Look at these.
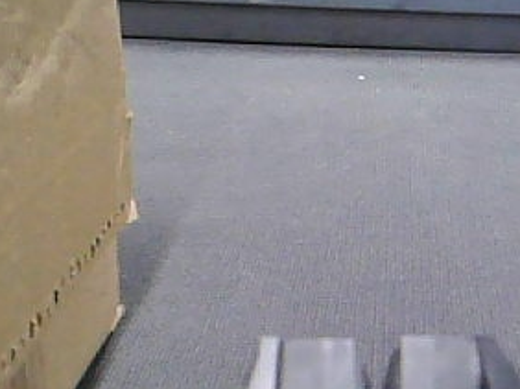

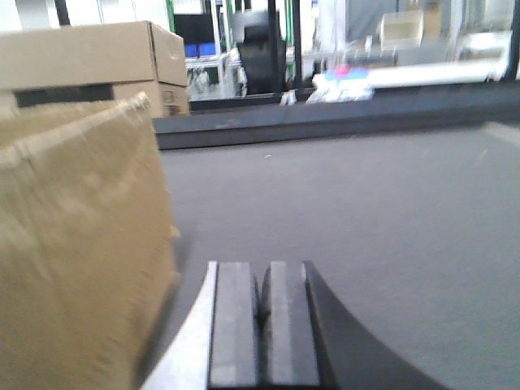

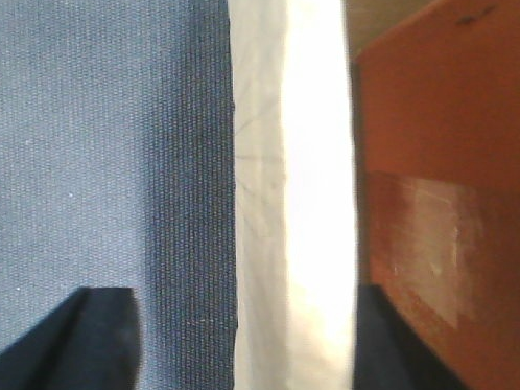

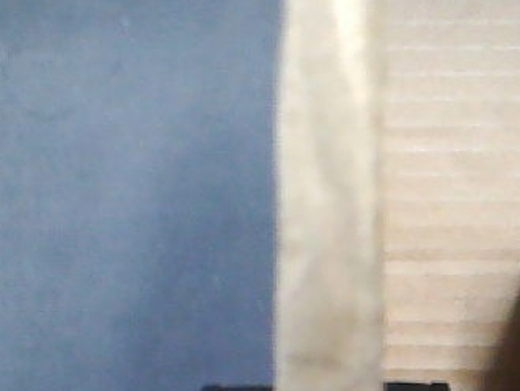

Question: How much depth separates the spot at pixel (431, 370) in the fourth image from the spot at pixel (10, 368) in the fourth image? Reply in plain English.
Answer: The spot at pixel (10, 368) in the fourth image sits deeper in the scene than the spot at pixel (431, 370) in the fourth image, by 278 mm.

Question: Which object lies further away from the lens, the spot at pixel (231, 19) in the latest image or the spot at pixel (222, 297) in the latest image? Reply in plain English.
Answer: Of the two, the spot at pixel (231, 19) in the latest image and the spot at pixel (222, 297) in the latest image, the farther is the spot at pixel (231, 19) in the latest image.

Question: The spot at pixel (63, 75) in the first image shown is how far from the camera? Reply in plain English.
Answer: The distance from the camera to the spot at pixel (63, 75) in the first image shown is 328 mm.

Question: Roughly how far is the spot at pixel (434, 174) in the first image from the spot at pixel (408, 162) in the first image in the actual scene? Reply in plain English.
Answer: Between the spot at pixel (434, 174) in the first image and the spot at pixel (408, 162) in the first image, the distance is 26 mm.

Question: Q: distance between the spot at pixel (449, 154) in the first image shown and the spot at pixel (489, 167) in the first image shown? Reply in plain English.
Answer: The straight-line distance between the spot at pixel (449, 154) in the first image shown and the spot at pixel (489, 167) in the first image shown is 38 mm.

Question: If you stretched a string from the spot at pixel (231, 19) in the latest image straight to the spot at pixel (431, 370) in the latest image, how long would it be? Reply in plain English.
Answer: The actual distance between the spot at pixel (231, 19) in the latest image and the spot at pixel (431, 370) in the latest image is close to 570 mm.

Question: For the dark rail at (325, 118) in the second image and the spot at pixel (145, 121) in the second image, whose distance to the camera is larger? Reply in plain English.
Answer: Of the two, the dark rail at (325, 118) in the second image and the spot at pixel (145, 121) in the second image, the farther is the dark rail at (325, 118) in the second image.

